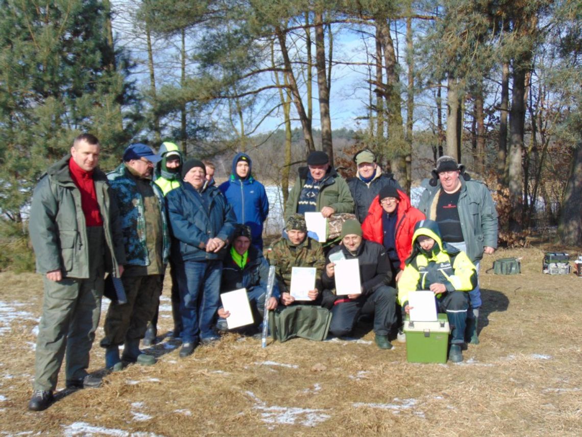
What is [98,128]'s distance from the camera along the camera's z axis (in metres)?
8.94

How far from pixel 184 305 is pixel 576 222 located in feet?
32.5

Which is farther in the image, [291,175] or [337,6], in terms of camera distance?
[291,175]

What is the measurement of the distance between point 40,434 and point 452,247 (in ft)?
11.7

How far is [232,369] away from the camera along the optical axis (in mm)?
4492

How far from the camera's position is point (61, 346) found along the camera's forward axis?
12.5 ft

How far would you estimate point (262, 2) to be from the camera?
9.62m

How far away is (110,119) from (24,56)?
62.4 inches

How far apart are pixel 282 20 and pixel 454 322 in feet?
23.2

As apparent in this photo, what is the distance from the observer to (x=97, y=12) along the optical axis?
9.44 m

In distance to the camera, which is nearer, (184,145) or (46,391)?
(46,391)

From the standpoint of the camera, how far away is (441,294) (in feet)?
16.0

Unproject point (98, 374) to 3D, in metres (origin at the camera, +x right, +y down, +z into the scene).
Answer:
(-1.54, 1.24, 4.33)

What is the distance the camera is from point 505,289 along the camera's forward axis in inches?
307

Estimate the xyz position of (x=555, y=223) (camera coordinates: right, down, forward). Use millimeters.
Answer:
(7217, 126, 14820)

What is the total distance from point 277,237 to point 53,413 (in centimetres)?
1142

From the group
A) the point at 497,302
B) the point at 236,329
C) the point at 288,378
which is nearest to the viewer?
the point at 288,378

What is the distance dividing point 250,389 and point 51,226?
184 cm

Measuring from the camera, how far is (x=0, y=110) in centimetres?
850

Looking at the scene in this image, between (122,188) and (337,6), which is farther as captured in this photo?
(337,6)

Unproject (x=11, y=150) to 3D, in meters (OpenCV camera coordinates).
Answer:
(-4.40, -1.07, 8.56)

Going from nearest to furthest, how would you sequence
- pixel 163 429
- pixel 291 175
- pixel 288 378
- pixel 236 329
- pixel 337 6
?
pixel 163 429
pixel 288 378
pixel 236 329
pixel 337 6
pixel 291 175

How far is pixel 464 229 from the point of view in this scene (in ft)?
17.0
